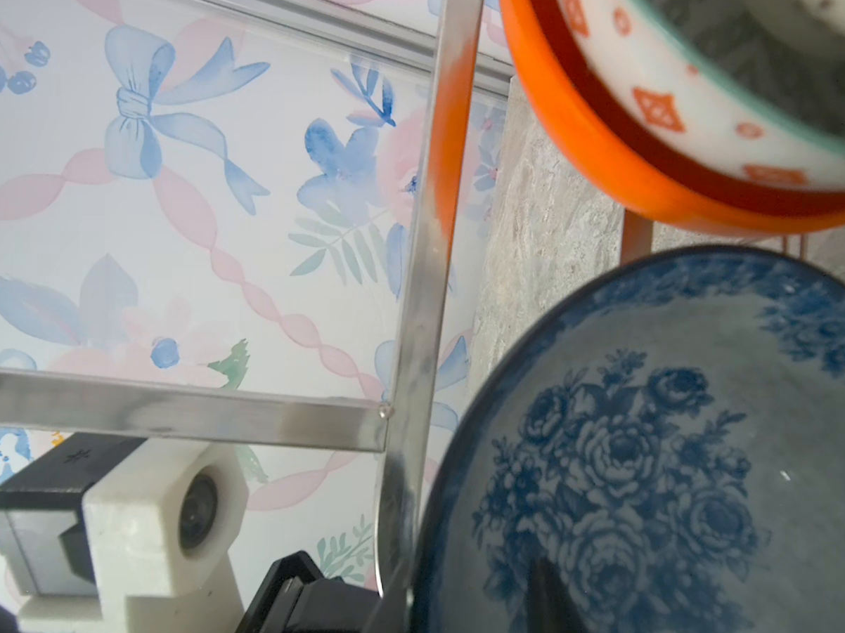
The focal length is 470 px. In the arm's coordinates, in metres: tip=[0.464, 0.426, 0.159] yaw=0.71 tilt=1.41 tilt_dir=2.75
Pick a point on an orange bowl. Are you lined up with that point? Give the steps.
Orange bowl: pixel (657, 182)
Going straight down, the gripper lands at: (497, 586)
Offset right in the image ≈ 0.058 m
Offset up in the image ≈ 0.054 m
Image right, in the arm's axes = (cos(yaw), sin(yaw)) = (cos(0.71), sin(0.71)) = (0.758, 0.652)
Image up, in the arm's axes = (-sin(yaw), cos(yaw)) = (-0.652, 0.758)
Move = offset right × image right + offset up × image up = 0.058 × (0.758, 0.652) + 0.054 × (-0.652, 0.758) = (0.009, 0.079) m
New position = tip + move = (0.464, 0.426) + (0.009, 0.079) = (0.473, 0.505) m
Distance to move = √(0.009² + 0.079²) = 0.080 m
Lined up (within 0.02 m)? 0.080 ≥ 0.02, so no
